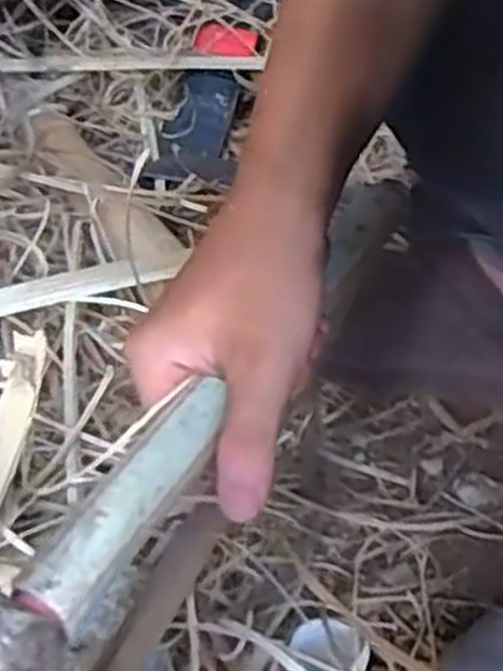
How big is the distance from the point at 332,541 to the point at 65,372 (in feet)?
0.54

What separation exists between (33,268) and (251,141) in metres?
0.27

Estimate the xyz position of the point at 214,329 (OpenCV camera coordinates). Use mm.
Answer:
(-14, -3, 327)

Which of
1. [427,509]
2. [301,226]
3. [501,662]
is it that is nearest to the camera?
[301,226]

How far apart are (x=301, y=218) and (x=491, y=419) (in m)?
0.27

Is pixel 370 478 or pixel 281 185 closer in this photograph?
pixel 281 185

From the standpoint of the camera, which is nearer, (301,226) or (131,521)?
(131,521)

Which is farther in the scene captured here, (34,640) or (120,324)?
(120,324)

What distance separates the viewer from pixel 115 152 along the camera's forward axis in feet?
2.43

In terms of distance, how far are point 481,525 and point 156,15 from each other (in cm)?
56.2

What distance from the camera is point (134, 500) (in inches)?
12.06

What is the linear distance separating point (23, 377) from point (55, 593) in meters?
0.15

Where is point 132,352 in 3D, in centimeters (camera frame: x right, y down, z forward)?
(-4.5, 0.6, 34.7)

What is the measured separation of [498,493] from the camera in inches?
20.02

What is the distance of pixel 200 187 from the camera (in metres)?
0.67

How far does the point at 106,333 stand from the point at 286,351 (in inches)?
9.58

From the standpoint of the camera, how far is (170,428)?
0.33 m

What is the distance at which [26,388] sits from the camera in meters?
0.42

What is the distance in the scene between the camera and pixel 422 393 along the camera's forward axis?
0.57 metres

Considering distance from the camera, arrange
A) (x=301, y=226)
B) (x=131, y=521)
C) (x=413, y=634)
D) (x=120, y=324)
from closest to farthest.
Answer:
(x=131, y=521) < (x=301, y=226) < (x=413, y=634) < (x=120, y=324)

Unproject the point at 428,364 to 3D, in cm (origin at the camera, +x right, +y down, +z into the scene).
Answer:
(10.9, 1.6, 57.0)

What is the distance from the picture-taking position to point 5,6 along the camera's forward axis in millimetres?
806

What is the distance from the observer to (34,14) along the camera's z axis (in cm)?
79.0
